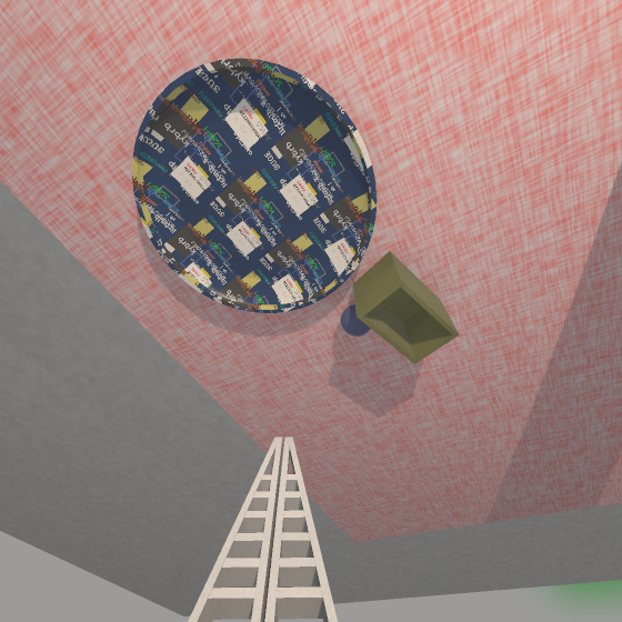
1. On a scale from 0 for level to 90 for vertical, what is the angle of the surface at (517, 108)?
0 deg
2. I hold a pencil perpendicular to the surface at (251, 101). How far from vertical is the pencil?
23 deg
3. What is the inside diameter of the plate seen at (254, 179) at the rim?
0.232 m
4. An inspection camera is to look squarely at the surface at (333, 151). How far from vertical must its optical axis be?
23 deg
